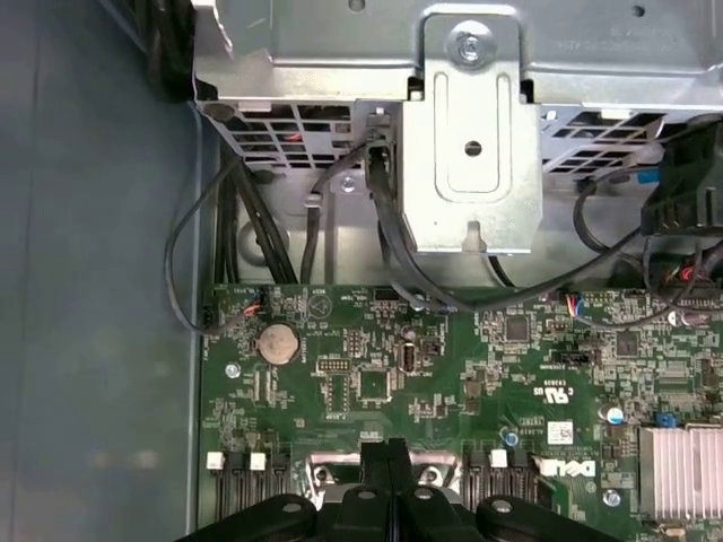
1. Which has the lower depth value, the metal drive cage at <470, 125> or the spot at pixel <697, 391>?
The metal drive cage at <470, 125>
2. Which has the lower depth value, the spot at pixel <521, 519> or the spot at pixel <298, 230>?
The spot at pixel <521, 519>
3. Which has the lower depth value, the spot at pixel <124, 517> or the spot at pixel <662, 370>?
The spot at pixel <124, 517>
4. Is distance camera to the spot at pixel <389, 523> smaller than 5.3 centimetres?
No
